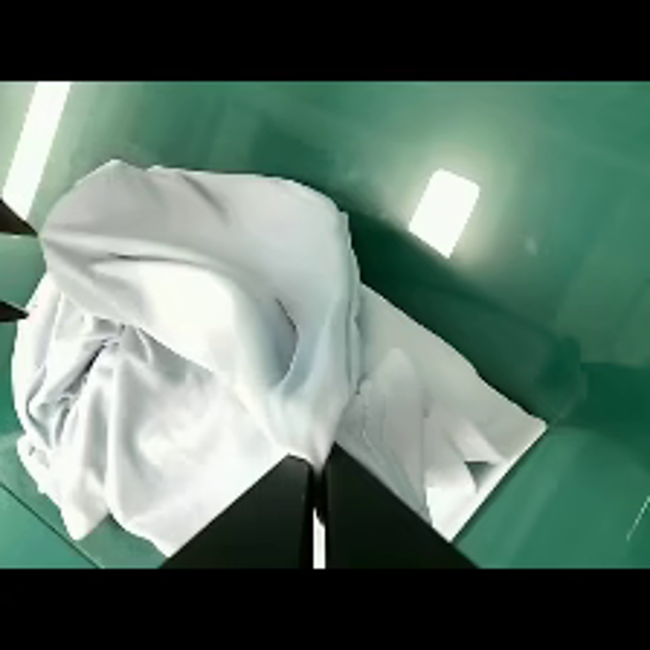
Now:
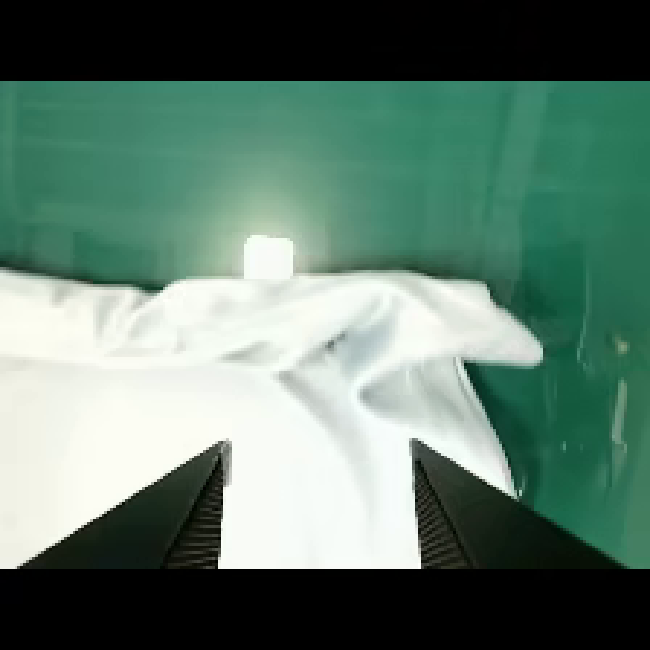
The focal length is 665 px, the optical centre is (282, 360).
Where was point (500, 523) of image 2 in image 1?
on the gripper
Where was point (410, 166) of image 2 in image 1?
out of view
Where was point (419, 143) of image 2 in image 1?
out of view
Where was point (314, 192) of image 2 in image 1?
out of view
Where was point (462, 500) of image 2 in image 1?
on the gripper
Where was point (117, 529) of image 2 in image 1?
on the gripper
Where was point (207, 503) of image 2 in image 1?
on the gripper
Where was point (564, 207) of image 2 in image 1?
out of view
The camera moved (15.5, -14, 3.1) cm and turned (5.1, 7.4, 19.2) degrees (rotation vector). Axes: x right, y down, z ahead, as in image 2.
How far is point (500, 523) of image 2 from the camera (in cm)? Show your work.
Same point in image 1: it moves with the camera, so can't triangulate
Depth by eye ≈ 12.4 cm
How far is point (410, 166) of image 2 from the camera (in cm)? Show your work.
Same point in image 1: out of view, so can't triangulate
Depth by eye ≈ 26.6 cm
